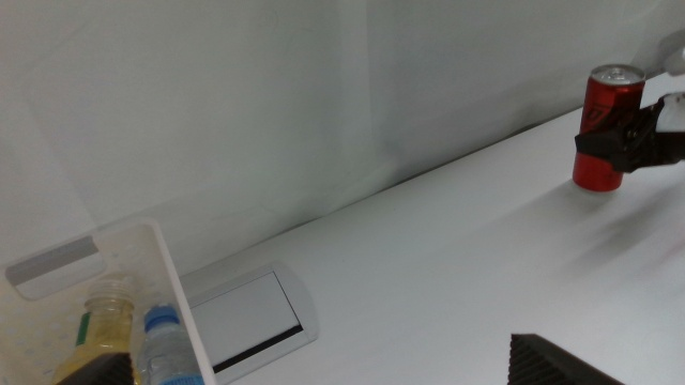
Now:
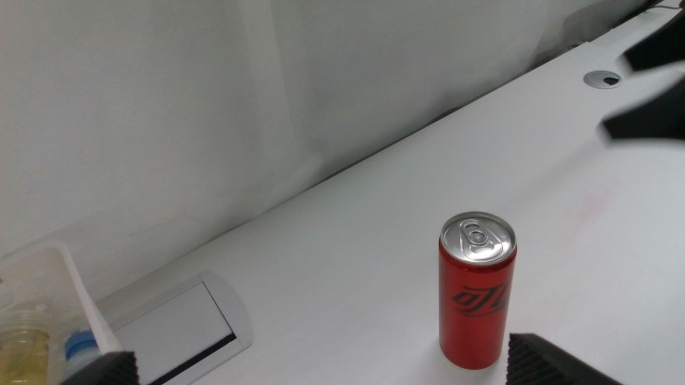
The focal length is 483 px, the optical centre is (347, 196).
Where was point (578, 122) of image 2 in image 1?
hidden
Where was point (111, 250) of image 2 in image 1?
[194, 232]
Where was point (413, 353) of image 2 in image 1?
[479, 367]
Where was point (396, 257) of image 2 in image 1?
[467, 268]
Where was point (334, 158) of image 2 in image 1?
[408, 164]
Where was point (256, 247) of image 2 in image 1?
[326, 244]
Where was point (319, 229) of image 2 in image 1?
[390, 232]
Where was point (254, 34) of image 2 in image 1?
[347, 37]
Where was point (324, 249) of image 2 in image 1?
[394, 253]
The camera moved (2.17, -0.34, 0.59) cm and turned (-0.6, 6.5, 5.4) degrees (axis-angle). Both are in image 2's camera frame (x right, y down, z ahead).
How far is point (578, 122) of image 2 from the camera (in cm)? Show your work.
In image 1: hidden, so can't triangulate
Depth by eye ≈ 60.7 cm
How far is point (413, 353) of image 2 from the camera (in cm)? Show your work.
In image 1: (479, 367)
Lens distortion: small
With the camera's turn undone = (479, 367) rotated by (0.6, -6.5, -5.4) degrees = (436, 347)
Parallax in x = 436 - 413 = 23 px
Pixels from centre = 436 - 347 = 89 px
Depth = (focal length × move right - pixels from centre × move ahead) / parallax = (483 × 2.17 - 89 × 0.59) / 23 = (1048.11 - 52.51) / 23 = 995.6 / 23 = 43.3 cm
